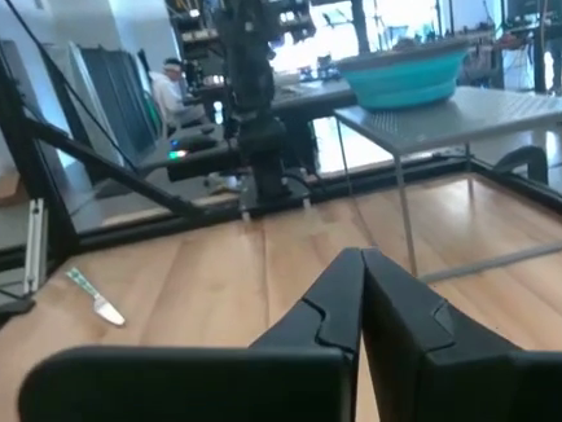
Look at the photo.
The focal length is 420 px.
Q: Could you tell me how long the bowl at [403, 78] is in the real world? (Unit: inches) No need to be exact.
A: Maybe 6 inches.
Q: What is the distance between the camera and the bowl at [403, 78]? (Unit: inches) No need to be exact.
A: The depth is 21 inches.
